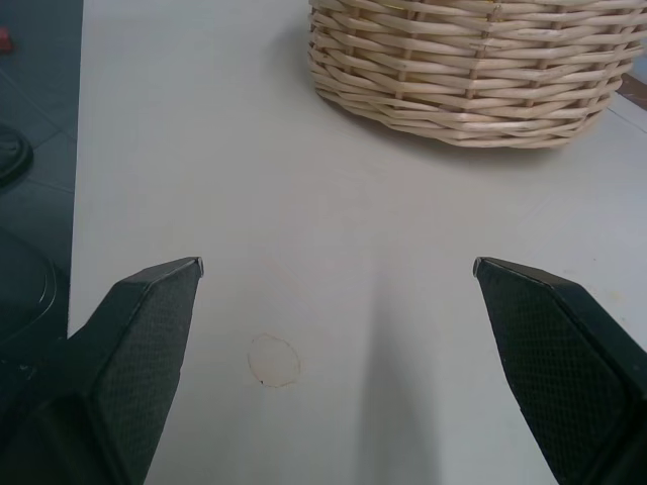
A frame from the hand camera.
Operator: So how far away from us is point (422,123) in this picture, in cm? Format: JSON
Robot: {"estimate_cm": 20.5}
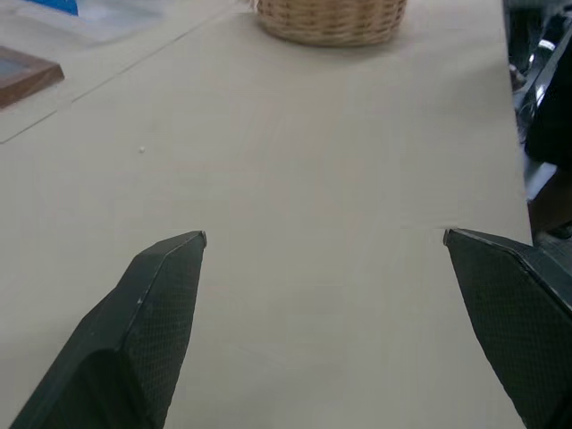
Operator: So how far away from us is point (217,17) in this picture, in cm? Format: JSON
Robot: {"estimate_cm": 46.5}
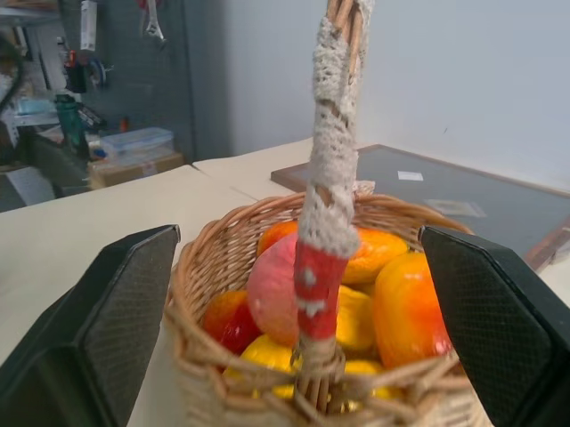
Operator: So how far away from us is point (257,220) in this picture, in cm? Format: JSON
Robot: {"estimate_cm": 27.9}
